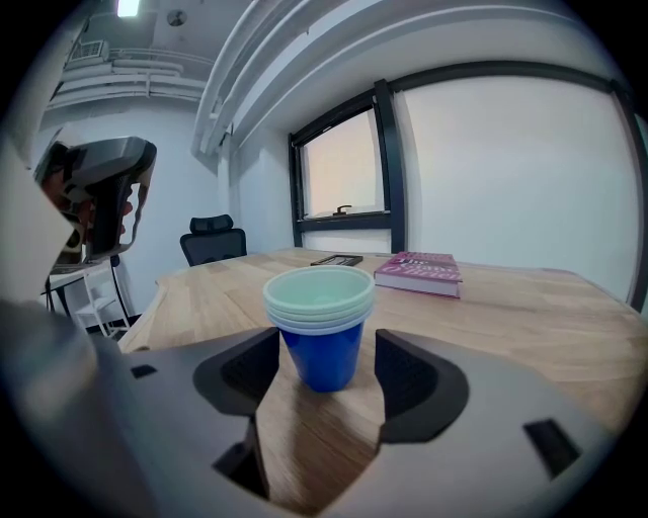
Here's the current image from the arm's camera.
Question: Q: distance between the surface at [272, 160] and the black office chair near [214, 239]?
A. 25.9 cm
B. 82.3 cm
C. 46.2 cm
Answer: B

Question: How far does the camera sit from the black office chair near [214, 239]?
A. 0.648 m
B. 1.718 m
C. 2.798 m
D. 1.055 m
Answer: D

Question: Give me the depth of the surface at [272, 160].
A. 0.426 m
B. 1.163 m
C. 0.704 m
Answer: B

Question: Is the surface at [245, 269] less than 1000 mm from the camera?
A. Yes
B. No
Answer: A

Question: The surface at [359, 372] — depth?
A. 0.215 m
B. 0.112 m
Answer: B

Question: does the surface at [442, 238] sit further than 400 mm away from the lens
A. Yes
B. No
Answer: A

